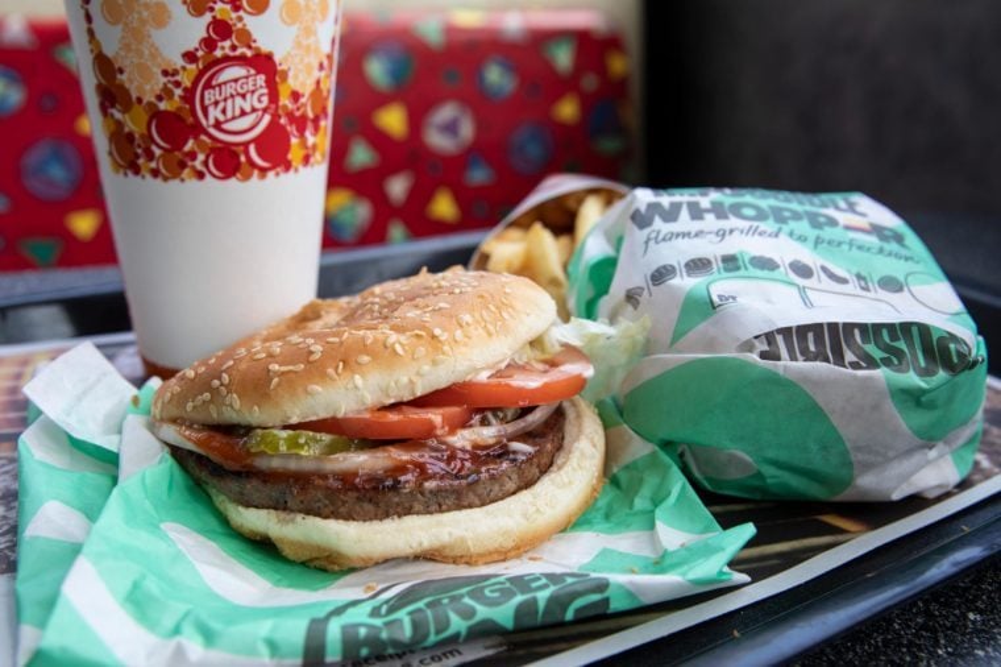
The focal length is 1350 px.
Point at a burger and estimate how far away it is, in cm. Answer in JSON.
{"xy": [393, 423], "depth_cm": 36.2}
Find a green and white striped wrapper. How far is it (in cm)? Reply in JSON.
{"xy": [286, 610], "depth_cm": 33.7}
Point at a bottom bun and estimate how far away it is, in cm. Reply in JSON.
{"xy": [445, 529], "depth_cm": 35.8}
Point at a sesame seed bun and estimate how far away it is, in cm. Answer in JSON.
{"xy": [362, 352], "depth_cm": 36.5}
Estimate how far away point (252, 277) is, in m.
0.45
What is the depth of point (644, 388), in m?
0.41
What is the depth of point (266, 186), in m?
0.44
